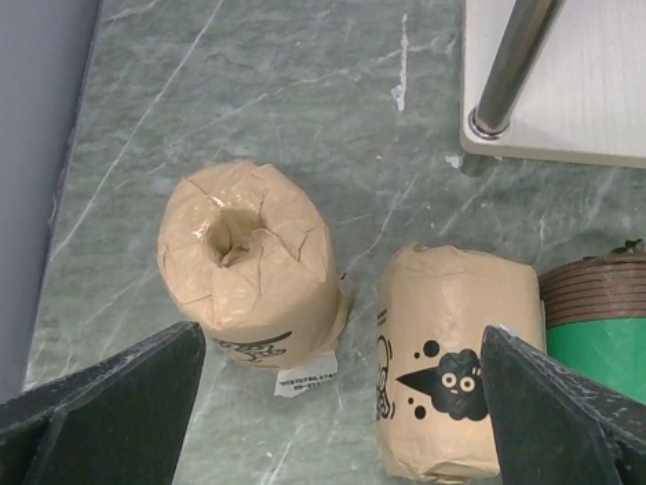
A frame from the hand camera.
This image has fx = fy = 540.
Operator: Which one is closer to the lens, the surface at <517, 230> or the surface at <530, 354>, in this image? Use a full sentence.
Robot: Comparing the surface at <517, 230> with the surface at <530, 354>, the nearer to the camera is the surface at <530, 354>.
Operator: Could you estimate how far the surface at <194, 301> is from the camera? Round it. Use a full sentence.
Robot: The picture puts the surface at <194, 301> at a depth of 31 cm.
Operator: Is the surface at <536, 124> further away from the camera than the surface at <456, 75>?
Robot: no
Operator: am i right that the surface at <546, 93> is further from camera than the surface at <283, 155>
Robot: no
